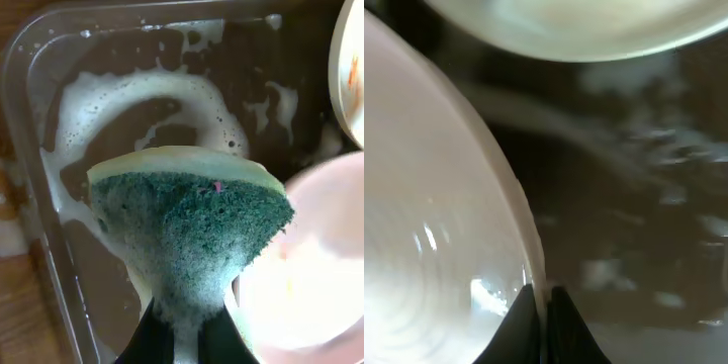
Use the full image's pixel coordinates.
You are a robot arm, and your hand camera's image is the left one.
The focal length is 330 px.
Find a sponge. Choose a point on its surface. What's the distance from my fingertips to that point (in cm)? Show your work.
Where the fingertips would meet: pixel (186, 299), depth ≈ 9.5 cm
Sponge: pixel (189, 219), depth ≈ 7.9 cm
Ahead = object depth − fingertip depth = 7.9 − 9.5 = -1.6 cm
Right of the fingertips ≈ 0.1 cm
Down from the fingertips ≈ -2.5 cm
Distance = √(ahead² + right² + down²) = √((-1.6)² + 0.1² + (-2.5)²) = 3.0 cm
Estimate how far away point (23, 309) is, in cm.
22.5
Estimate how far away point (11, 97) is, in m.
0.198
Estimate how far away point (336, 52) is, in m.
0.252
